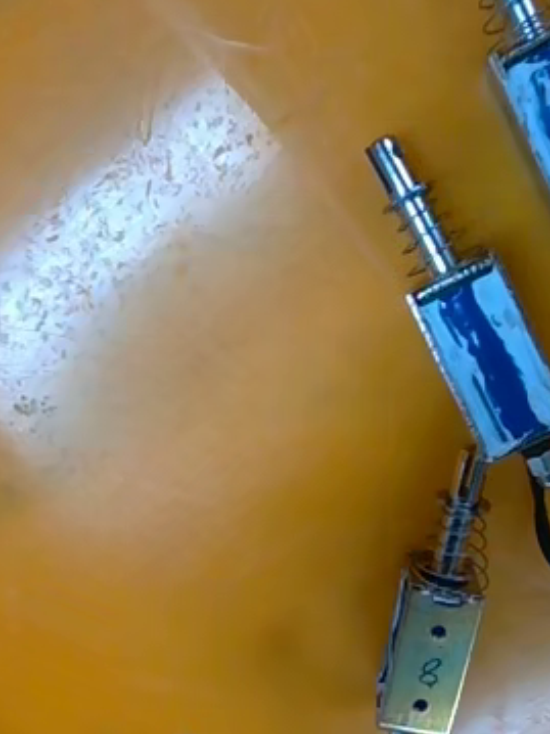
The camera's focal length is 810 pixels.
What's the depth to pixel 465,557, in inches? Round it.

5

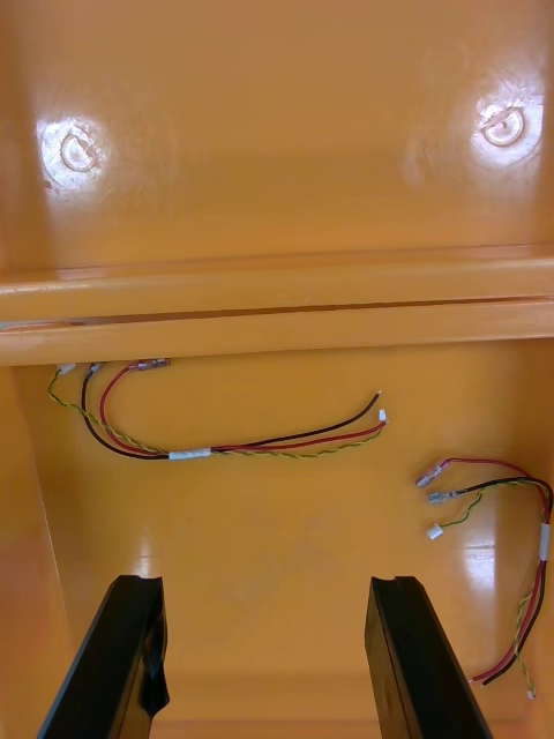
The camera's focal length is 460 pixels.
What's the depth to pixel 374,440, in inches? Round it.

10

